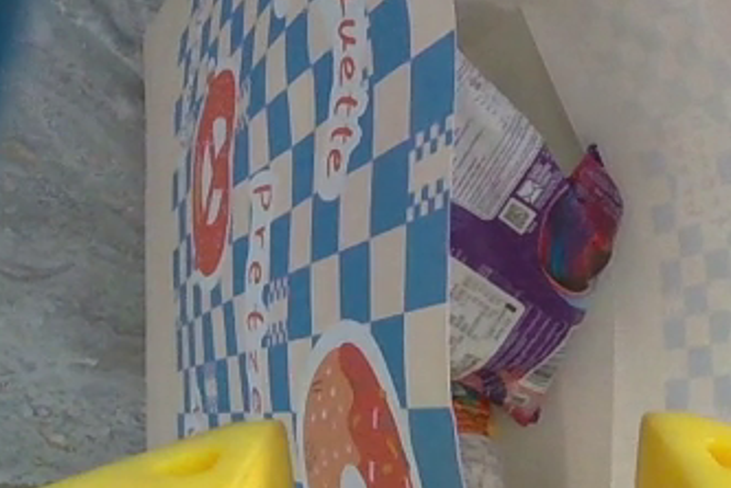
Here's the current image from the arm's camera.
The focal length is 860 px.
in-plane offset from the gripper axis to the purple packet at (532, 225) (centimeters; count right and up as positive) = (2.9, -10.5)
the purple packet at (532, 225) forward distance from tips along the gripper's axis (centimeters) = 22.1
